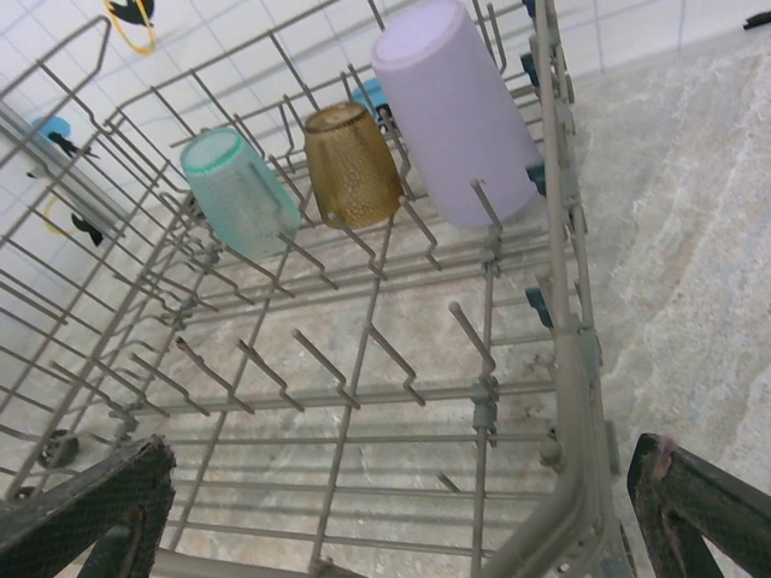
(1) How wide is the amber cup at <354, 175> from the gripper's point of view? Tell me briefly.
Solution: Maybe 2.5 in.
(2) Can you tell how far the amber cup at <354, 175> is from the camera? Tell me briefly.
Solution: Depth: 13.8 in.
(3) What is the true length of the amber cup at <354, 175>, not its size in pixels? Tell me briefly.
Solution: I make the amber cup at <354, 175> about 3.7 in.
